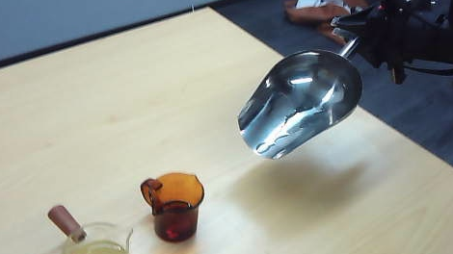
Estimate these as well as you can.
Would turning the camera left swing it away from or toward the handle?
Away from.
Scanning this image left to right, as in English, would you reach the handle after or before the centre?
After.
